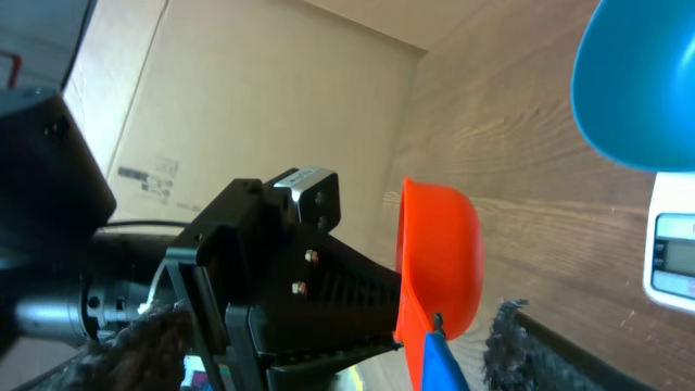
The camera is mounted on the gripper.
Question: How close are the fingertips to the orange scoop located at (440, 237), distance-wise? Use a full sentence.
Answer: From the end effector fingertips to the orange scoop located at (440, 237) it is 4.0cm.

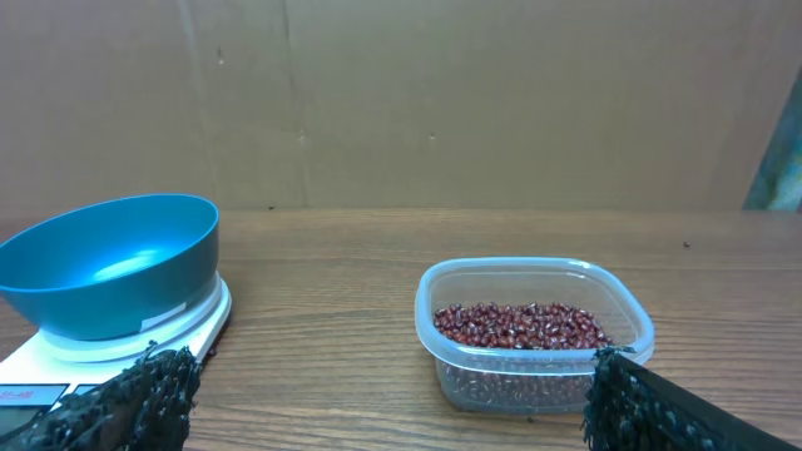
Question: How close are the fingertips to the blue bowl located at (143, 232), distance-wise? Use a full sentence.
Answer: From the end effector fingertips to the blue bowl located at (143, 232) it is 41.3cm.

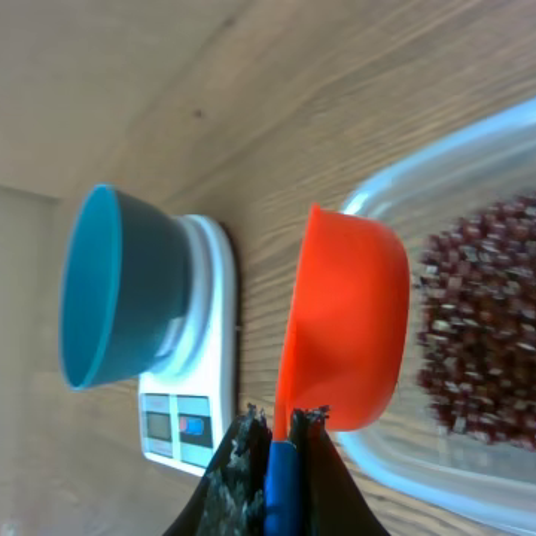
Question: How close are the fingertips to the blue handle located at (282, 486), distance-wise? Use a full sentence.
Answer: From the end effector fingertips to the blue handle located at (282, 486) it is 2.7cm.

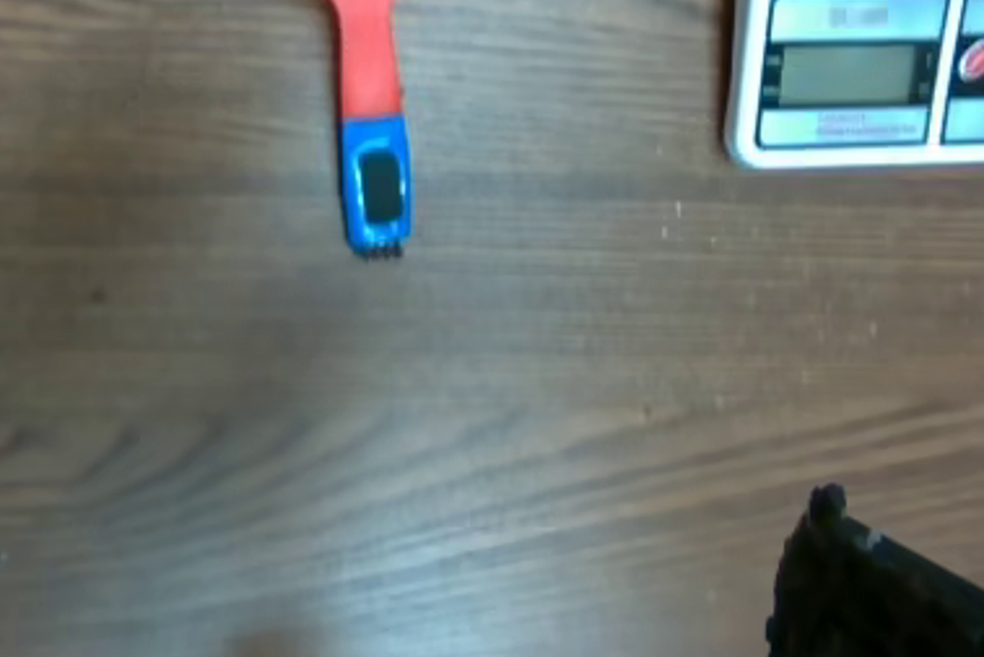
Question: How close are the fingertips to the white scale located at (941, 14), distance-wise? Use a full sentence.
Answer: From the end effector fingertips to the white scale located at (941, 14) it is 30.3cm.

